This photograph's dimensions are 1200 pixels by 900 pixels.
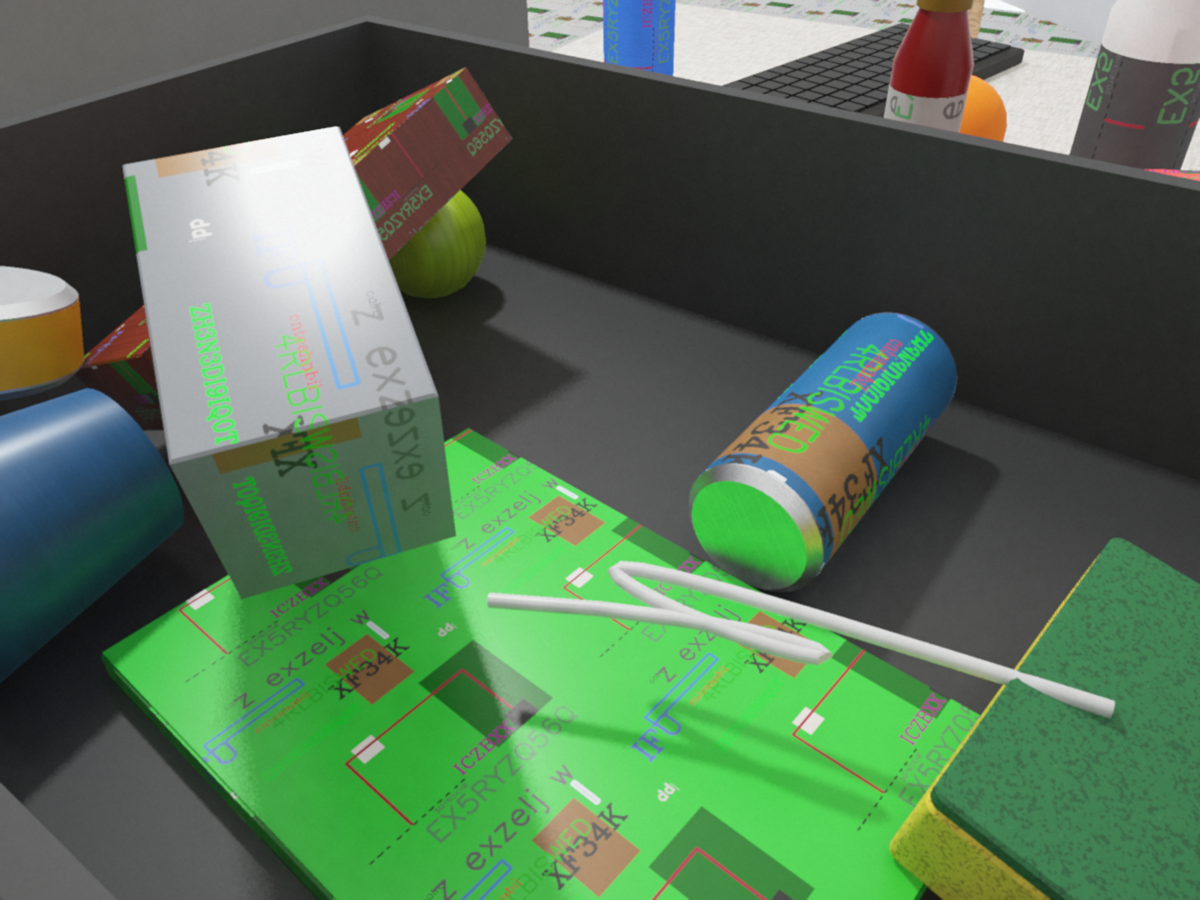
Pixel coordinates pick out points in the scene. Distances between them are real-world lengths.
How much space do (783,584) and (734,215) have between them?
21.1 centimetres

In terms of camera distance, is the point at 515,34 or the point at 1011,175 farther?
the point at 515,34

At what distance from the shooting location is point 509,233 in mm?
572

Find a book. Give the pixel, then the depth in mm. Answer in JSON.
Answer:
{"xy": [539, 721], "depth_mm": 295}

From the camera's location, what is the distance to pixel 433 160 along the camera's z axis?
0.414 m

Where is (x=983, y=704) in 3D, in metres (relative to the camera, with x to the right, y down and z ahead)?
(0.125, 0.083, 0.314)

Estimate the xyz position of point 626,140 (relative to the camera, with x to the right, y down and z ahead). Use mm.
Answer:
(13, -156, 488)

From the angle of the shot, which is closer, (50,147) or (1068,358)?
(1068,358)

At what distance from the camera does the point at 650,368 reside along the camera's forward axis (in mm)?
475

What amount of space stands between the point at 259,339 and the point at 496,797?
0.468 feet

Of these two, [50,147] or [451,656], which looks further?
[50,147]

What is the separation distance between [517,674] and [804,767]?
0.093m

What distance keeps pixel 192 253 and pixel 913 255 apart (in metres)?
0.299

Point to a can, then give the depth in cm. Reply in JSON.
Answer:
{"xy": [822, 453], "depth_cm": 33.2}

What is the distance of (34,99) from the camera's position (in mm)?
719

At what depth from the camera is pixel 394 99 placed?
573 millimetres

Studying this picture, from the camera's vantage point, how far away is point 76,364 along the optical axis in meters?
0.378

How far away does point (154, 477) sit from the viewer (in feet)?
1.080

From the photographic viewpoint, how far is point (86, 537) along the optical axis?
31.0 cm
